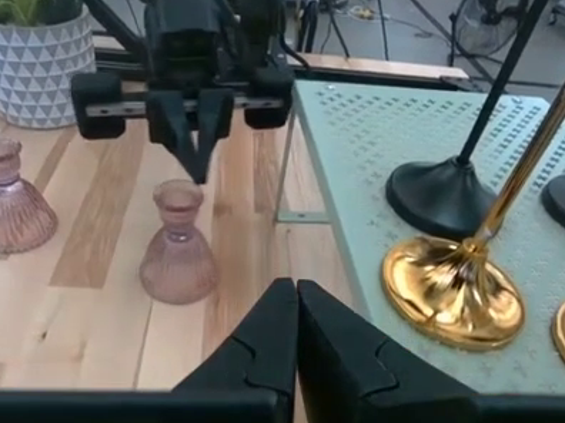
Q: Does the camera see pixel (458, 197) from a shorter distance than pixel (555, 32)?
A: Yes
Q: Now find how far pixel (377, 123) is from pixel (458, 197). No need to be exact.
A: The vector from pixel (458, 197) to pixel (377, 123) has a length of 4 inches.
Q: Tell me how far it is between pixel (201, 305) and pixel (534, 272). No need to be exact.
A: Taking depth into account, pixel (201, 305) and pixel (534, 272) are 10 inches apart.
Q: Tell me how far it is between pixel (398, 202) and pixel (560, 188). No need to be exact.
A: The vector from pixel (398, 202) to pixel (560, 188) has a length of 4 inches.
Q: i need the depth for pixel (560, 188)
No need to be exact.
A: The camera depth at pixel (560, 188) is 12 inches.
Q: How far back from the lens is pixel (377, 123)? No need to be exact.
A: The z-distance from the camera to pixel (377, 123) is 14 inches.
